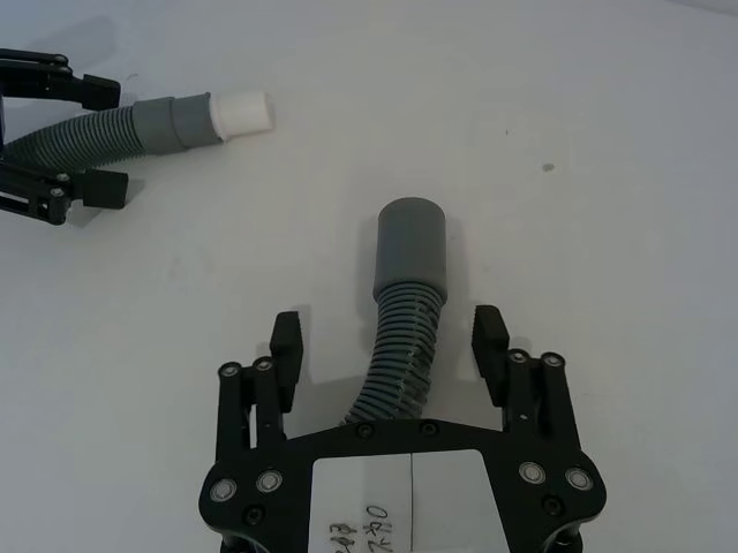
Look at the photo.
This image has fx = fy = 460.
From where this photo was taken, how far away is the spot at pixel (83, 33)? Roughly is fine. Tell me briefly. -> From the viewpoint of this photo, the spot at pixel (83, 33) is 0.28 m away.
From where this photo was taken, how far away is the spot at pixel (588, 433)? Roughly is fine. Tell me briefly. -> From the viewpoint of this photo, the spot at pixel (588, 433) is 0.15 m away.
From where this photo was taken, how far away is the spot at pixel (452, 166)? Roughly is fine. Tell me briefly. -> From the viewpoint of this photo, the spot at pixel (452, 166) is 0.20 m away.
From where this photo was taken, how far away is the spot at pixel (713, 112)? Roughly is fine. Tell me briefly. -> From the viewpoint of this photo, the spot at pixel (713, 112) is 0.20 m away.
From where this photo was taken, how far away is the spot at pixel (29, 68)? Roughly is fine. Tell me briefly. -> From the viewpoint of this photo, the spot at pixel (29, 68) is 0.21 m away.
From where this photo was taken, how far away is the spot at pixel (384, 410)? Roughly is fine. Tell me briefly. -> From the viewpoint of this photo, the spot at pixel (384, 410) is 0.15 m away.
